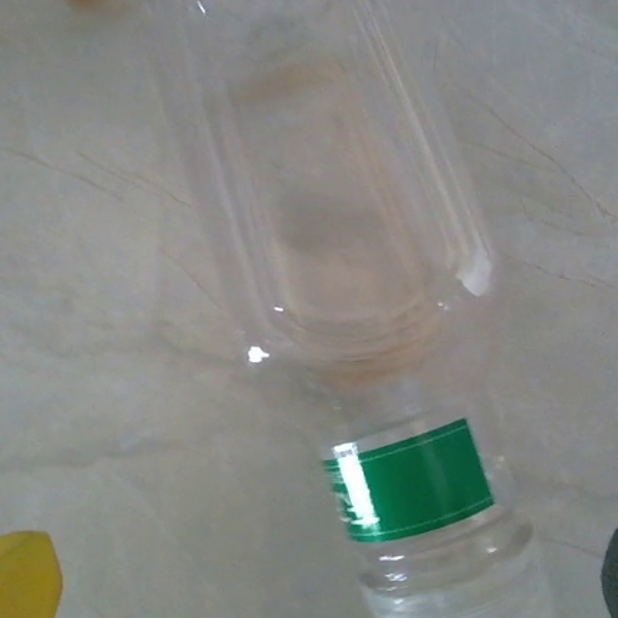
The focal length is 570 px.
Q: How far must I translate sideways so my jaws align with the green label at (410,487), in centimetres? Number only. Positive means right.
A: 1.6
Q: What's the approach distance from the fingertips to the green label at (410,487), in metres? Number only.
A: 0.020
